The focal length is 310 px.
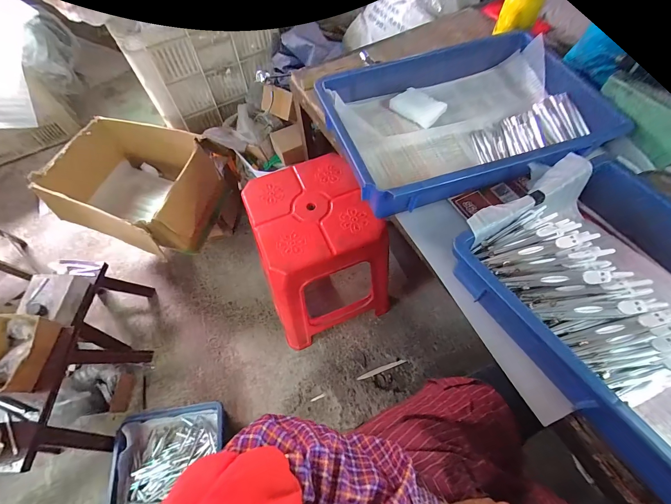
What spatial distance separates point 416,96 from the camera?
0.56m

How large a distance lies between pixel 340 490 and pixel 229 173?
1.02 meters

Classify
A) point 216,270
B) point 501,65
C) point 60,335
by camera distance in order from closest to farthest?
point 501,65, point 60,335, point 216,270

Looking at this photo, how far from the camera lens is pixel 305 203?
2.226 feet

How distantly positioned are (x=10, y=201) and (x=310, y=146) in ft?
4.54

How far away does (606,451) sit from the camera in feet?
1.07

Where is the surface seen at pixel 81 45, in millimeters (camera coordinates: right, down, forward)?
(-1151, -935, 1385)

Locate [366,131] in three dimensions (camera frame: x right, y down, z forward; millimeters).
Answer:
(53, -208, 529)

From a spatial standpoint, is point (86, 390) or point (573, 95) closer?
point (573, 95)

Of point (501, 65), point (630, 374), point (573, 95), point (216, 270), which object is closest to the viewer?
point (630, 374)

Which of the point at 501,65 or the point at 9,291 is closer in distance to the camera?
the point at 501,65

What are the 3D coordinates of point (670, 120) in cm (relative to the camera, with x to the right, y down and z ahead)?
(47.6, -18.7, 43.5)

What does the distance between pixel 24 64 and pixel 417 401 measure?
1682mm

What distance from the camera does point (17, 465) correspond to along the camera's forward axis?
0.60 metres

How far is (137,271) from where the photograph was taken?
1079 mm

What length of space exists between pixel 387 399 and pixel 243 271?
0.64m

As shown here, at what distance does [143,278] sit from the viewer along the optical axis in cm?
106.2

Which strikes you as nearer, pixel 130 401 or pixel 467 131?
pixel 467 131

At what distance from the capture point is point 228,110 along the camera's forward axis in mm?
990

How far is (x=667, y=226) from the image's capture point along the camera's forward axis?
43.1 centimetres

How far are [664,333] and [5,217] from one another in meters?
1.98

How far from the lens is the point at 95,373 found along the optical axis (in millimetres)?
866

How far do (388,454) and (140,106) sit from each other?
1.77 m
